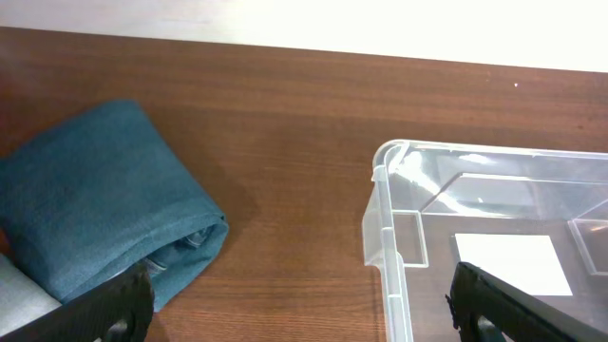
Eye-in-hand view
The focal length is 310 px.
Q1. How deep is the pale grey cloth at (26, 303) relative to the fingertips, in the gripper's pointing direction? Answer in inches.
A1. approx. 4.7 in

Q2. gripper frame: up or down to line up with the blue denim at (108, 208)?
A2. down

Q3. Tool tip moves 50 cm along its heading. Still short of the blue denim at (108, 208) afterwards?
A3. no

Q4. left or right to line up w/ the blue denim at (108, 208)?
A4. left

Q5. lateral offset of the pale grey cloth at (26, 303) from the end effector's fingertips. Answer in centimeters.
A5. 24.6 cm to the left

